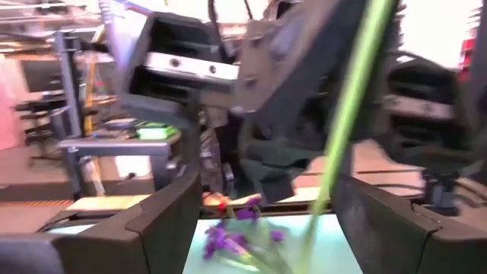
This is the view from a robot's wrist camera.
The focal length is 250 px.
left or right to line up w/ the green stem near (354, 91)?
right
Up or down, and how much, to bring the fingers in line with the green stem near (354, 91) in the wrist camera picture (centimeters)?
4.0 up
